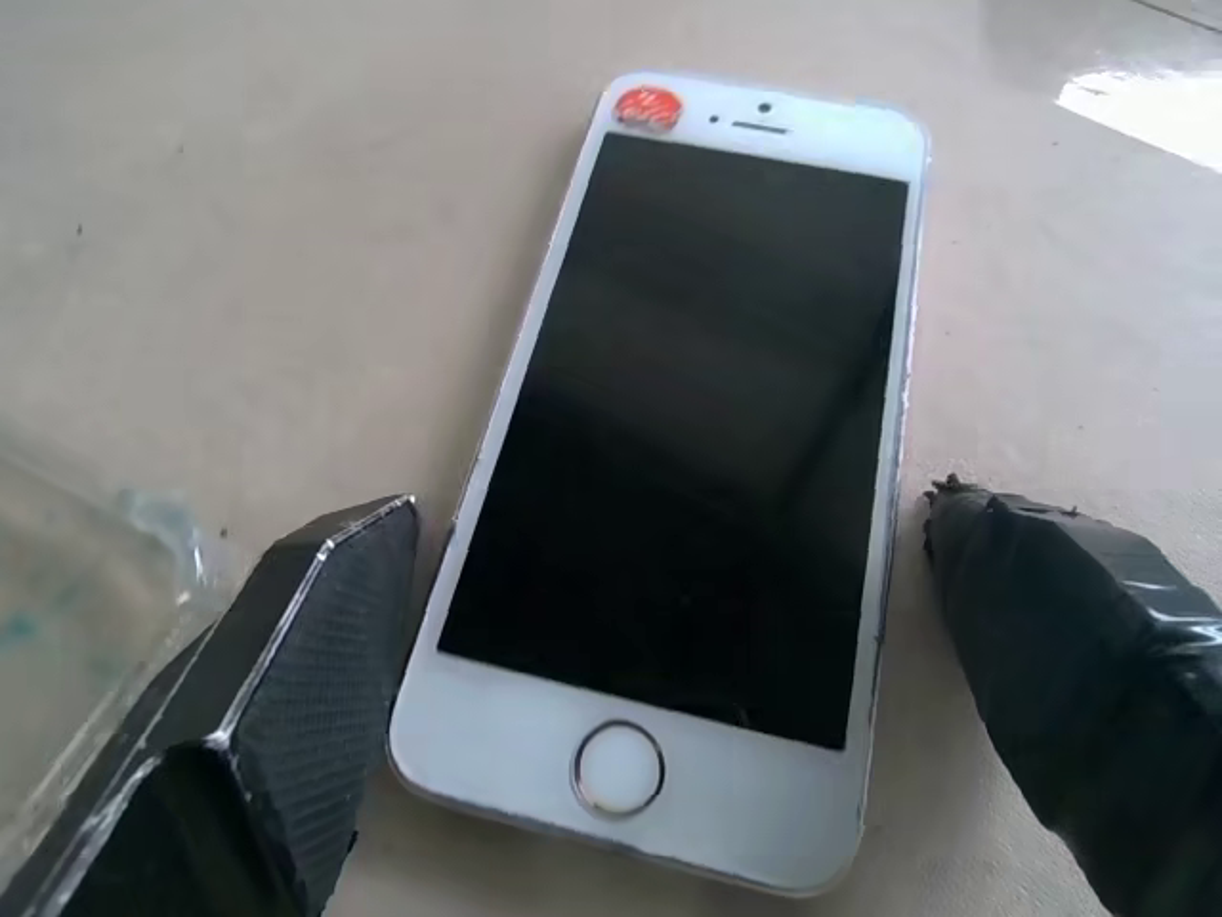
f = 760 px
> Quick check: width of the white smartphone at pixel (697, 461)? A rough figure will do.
about 5 centimetres
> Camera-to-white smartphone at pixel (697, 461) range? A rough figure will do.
about 10 centimetres
